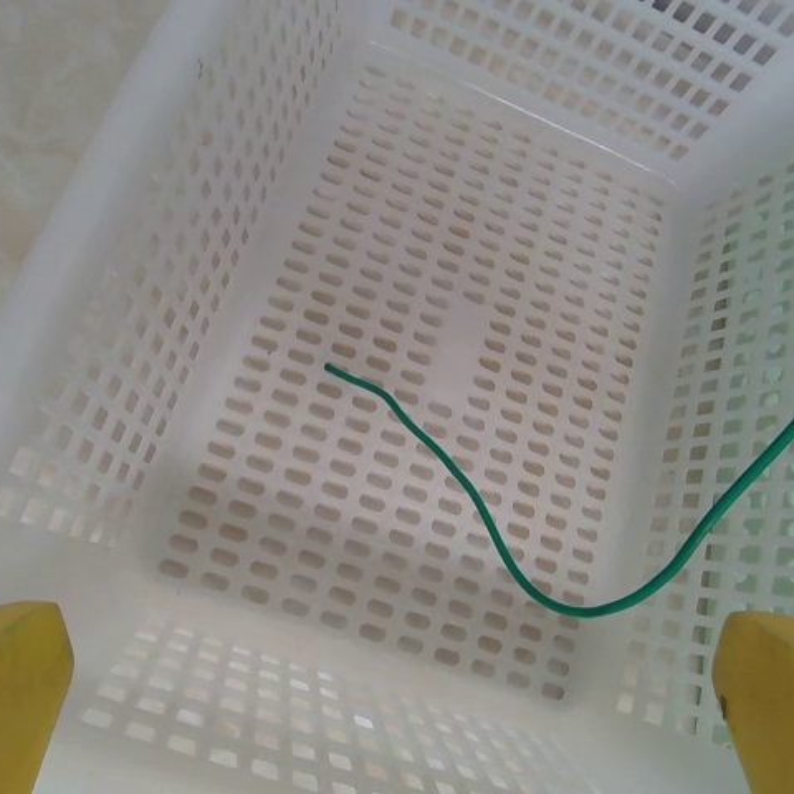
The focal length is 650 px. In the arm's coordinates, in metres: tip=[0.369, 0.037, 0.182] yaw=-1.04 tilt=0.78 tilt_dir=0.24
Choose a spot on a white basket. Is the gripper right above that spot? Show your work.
White basket: at (576, 222)
Spot straight below the gripper: (269, 611)
Error right in the image ≈ 0.138 m
Error up in the image ≈ 0.184 m
Image right, in the arm's axes = (cos(yaw), sin(yaw)) = (cos(-1.04), sin(-1.04)) = (0.506, -0.862)
Image up, in the arm's axes = (-sin(yaw), cos(yaw)) = (0.862, 0.506)
Move = error right · image right + error up · image up = 0.138 · (0.506, -0.862) + 0.184 · (0.862, 0.506) = (0.228, -0.026) m
Goal = tip + move = (0.369, 0.037) + (0.228, -0.026) = (0.597, 0.011) m
Length of the move = √(0.228² + (-0.026)²) = 0.229 m
Lined up (within 0.02 m)? 0.229 ≥ 0.02, so no
